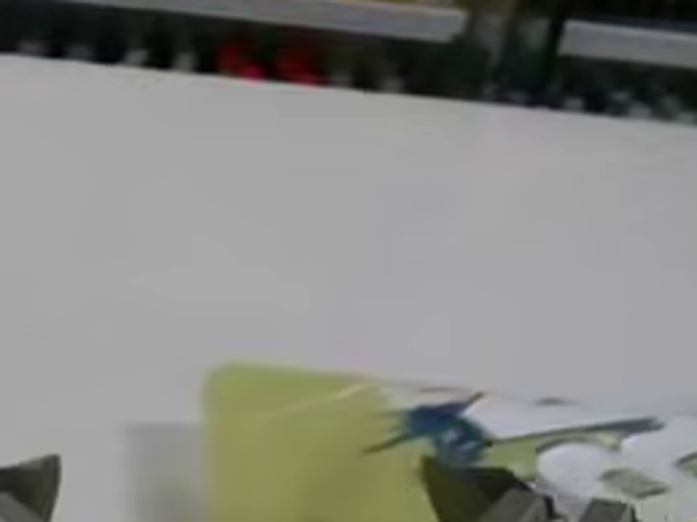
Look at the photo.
Could you estimate how far the point at [329, 127] is from the camera? Measure in centimetres. 55.0 cm
Could you estimate how far the point at [343, 122] is from the camera? Measure in centimetres. 55.7 cm
Could you estimate how far the point at [141, 141] is from the camera? Measure in centimetres. 48.5 cm
Could you estimate how far the point at [340, 36] is from the camera? Measure in centimetres. 128.1 cm
Could you estimate how far the point at [426, 399] is from the camera? Measure in centimetres. 33.7 cm
Could you estimate how far the point at [321, 356] is from the camera? Measure in centimetres. 35.2 cm
Please estimate how far the point at [329, 127] lies from the point at [340, 36]. Measure in centimetres. 76.9 cm
Is the camera more than 18 cm away from the point at [313, 431]? Return a boolean. true
